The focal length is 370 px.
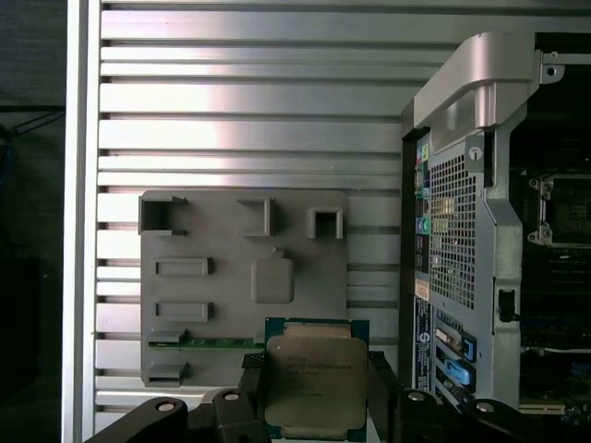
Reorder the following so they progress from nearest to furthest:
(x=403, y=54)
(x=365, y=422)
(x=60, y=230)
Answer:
(x=365, y=422)
(x=403, y=54)
(x=60, y=230)

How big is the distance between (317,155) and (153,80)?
196mm

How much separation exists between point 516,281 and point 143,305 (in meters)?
0.34

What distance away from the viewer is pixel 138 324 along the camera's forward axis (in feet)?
1.29

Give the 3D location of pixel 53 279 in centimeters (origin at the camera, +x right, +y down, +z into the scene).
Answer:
(-80.8, 18.1, 121.9)

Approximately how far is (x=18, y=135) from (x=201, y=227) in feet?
4.03

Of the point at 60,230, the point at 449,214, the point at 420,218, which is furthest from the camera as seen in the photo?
the point at 60,230

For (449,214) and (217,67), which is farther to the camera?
(217,67)

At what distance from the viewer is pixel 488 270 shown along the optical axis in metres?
0.23

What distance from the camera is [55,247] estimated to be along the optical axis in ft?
4.01

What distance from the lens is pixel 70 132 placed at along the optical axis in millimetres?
395

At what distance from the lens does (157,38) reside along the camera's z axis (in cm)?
39.5

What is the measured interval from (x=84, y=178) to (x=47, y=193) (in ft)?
3.38

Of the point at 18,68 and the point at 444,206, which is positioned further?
the point at 18,68

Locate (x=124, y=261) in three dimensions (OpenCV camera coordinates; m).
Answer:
(-0.184, 0.039, 0.396)

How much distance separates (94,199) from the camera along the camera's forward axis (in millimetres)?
395

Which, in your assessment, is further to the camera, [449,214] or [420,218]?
[420,218]

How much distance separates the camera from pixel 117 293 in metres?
0.40

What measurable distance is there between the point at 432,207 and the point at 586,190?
0.18m

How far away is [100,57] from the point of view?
0.40 m

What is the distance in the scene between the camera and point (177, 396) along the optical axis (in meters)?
0.39

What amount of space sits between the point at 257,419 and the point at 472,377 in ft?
0.67

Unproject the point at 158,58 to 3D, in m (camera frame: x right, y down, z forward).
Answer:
(-0.147, -0.181, 0.395)
